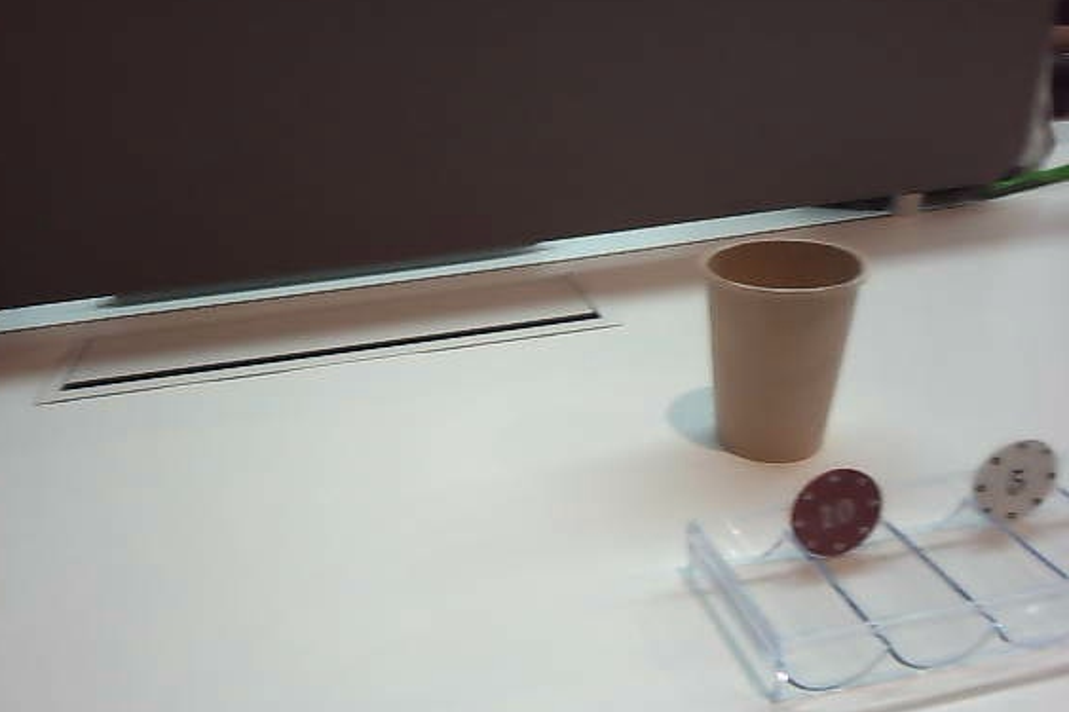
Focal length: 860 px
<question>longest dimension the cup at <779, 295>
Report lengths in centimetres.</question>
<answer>Around 11.2 cm</answer>
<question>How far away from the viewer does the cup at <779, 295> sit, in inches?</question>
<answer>Around 14.7 in</answer>
